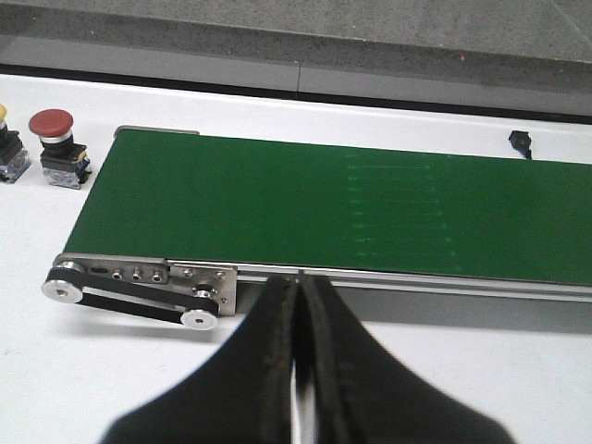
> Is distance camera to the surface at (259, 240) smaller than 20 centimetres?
no
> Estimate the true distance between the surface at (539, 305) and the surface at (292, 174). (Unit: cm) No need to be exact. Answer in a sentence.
Between the surface at (539, 305) and the surface at (292, 174), the distance is 26 centimetres.
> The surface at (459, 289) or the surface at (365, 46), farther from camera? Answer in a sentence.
Of the surface at (459, 289) and the surface at (365, 46), the camera is farther from the surface at (365, 46).
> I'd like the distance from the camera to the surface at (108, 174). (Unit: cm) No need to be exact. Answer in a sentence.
The image puts the surface at (108, 174) at a depth of 39 centimetres.
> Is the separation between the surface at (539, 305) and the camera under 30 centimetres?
no
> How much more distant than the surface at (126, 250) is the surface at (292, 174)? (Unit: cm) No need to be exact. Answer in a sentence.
The range offset of the surface at (292, 174) beyond the surface at (126, 250) is 8 centimetres.
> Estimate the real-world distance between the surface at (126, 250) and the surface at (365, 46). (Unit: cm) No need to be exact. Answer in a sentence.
Measured in 3D, the distance from the surface at (126, 250) to the surface at (365, 46) is 38 centimetres.
